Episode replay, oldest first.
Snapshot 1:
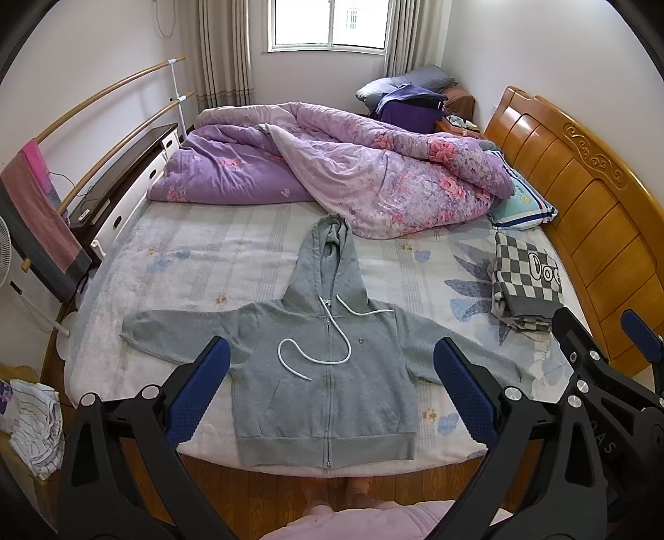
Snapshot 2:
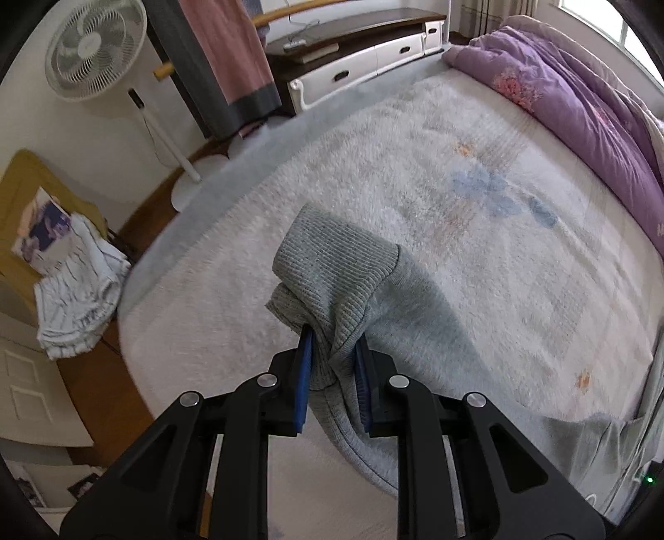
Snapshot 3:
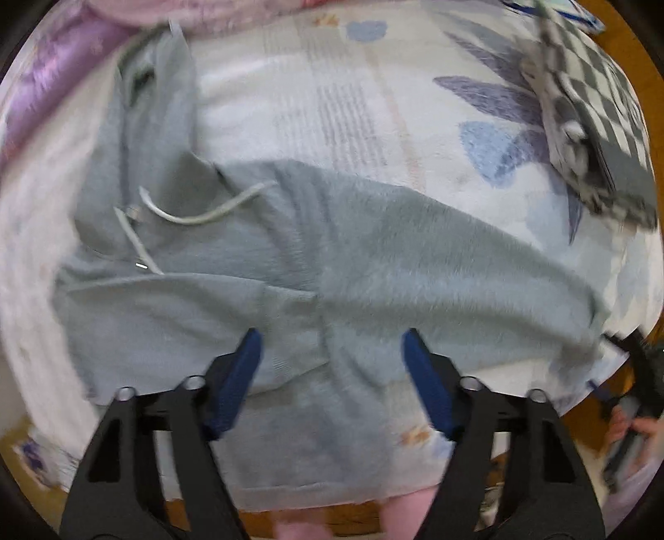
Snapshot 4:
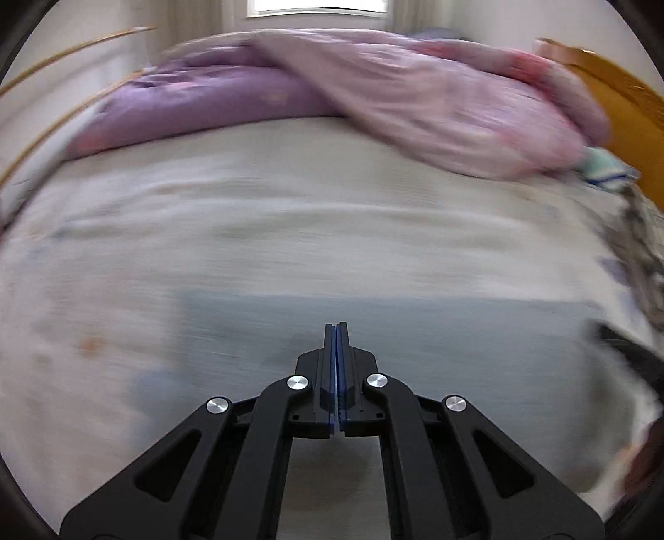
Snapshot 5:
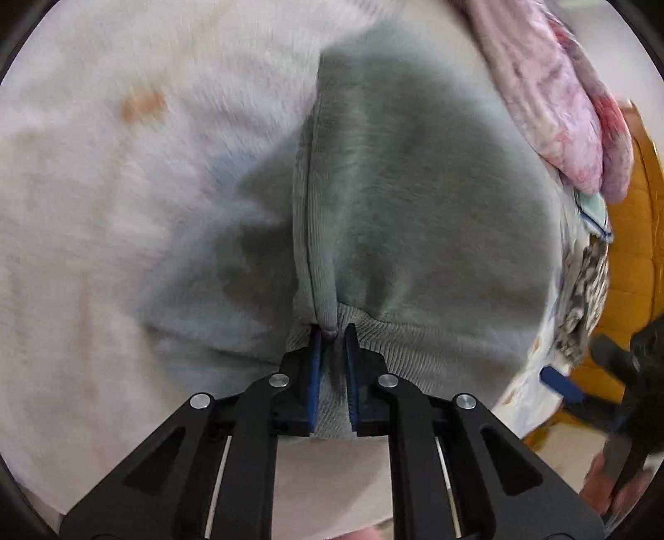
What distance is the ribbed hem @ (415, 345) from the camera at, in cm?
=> roughly 12.6 cm
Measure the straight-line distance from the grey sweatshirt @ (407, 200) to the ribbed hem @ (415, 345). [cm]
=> roughly 7.9 cm
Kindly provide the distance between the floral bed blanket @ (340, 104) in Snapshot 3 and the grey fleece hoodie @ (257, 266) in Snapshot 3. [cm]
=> roughly 18.9 cm
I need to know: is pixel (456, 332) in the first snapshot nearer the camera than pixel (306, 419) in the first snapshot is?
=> no
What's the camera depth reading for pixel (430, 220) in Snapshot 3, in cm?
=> roughly 22.6 cm
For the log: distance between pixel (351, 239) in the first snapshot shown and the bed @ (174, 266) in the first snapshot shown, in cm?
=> roughly 59.3 cm
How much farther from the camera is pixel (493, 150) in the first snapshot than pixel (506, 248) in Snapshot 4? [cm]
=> 114.8 cm
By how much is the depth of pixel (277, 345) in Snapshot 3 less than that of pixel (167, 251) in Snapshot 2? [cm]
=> 12.0 cm
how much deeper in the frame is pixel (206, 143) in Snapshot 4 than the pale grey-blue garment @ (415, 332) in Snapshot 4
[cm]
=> roughly 18.2 cm
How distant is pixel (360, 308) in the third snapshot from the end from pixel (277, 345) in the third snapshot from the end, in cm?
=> roughly 8.2 cm
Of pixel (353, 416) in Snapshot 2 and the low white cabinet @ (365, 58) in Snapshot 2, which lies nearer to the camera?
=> pixel (353, 416) in Snapshot 2
